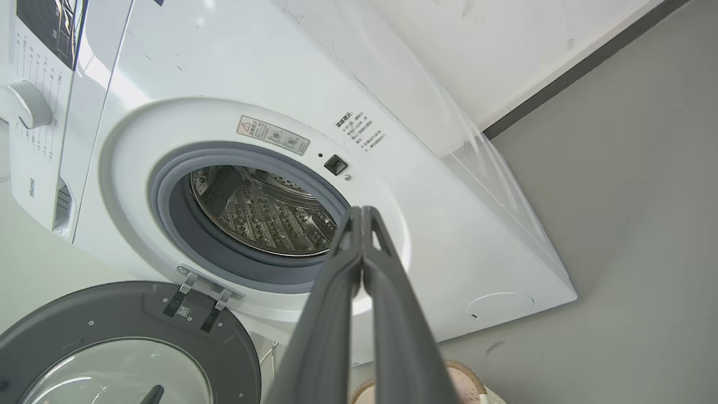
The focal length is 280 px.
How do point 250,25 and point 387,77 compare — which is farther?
point 387,77

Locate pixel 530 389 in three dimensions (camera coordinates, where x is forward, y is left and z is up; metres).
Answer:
(0.451, -0.296, -0.327)

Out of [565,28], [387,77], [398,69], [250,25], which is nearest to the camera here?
[250,25]

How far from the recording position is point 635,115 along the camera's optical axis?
57.7 cm

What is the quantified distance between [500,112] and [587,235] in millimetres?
487

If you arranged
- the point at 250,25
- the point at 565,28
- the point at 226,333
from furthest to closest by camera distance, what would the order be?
1. the point at 565,28
2. the point at 226,333
3. the point at 250,25

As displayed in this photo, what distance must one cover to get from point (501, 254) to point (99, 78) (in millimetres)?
541

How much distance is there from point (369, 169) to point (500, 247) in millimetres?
222

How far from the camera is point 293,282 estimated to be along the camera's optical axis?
0.553 m

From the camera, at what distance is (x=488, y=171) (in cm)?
49.0

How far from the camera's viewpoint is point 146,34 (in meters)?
0.248

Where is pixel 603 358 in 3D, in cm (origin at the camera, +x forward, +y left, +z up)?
(40.2, -38.1, -24.8)

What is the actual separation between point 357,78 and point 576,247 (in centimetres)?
55.4

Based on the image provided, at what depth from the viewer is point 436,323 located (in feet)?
1.798

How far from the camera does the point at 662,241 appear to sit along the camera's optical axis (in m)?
0.425

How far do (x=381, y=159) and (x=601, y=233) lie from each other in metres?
0.495

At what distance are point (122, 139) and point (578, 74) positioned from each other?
1.055 metres

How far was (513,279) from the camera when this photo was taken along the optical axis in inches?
16.88

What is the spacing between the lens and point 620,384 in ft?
1.211

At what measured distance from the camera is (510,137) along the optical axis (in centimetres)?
86.3

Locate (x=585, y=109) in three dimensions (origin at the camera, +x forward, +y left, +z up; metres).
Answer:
(0.695, -0.597, 0.232)

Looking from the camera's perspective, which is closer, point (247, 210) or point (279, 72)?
point (279, 72)

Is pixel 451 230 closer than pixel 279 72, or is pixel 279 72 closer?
pixel 279 72
